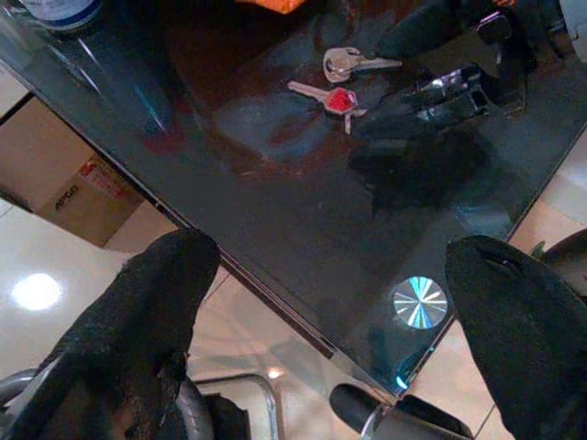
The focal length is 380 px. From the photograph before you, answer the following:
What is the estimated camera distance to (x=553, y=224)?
2.598 ft

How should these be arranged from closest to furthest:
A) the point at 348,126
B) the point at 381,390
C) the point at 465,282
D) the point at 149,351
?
the point at 149,351 < the point at 465,282 < the point at 381,390 < the point at 348,126

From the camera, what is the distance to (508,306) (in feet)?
0.239

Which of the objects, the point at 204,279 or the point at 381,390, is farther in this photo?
the point at 381,390

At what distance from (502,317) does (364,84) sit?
8.48 inches

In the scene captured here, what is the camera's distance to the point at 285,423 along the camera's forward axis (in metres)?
0.701

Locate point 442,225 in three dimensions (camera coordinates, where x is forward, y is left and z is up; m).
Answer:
(0.225, -0.088, -0.004)

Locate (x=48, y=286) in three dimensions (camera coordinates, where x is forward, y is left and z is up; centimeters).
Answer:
(81.8, 56.1, -15.1)

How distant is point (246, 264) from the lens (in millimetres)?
223

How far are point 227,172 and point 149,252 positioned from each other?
0.564 ft

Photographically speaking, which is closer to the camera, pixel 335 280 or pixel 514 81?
pixel 514 81

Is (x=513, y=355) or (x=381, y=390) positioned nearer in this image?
(x=513, y=355)

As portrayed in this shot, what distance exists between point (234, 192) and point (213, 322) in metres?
0.600

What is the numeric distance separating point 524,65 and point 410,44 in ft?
0.200

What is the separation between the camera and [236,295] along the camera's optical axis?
790 millimetres

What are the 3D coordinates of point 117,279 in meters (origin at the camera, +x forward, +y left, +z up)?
(0.070, 0.034, -0.011)

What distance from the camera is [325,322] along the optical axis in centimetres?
21.3

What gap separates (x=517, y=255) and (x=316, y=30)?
24.9 cm

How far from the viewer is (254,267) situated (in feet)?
0.729

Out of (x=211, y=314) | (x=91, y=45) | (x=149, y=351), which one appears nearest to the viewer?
(x=149, y=351)

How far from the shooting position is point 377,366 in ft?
0.680

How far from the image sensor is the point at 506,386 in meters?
0.071

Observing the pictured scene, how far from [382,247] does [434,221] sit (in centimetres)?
3.6
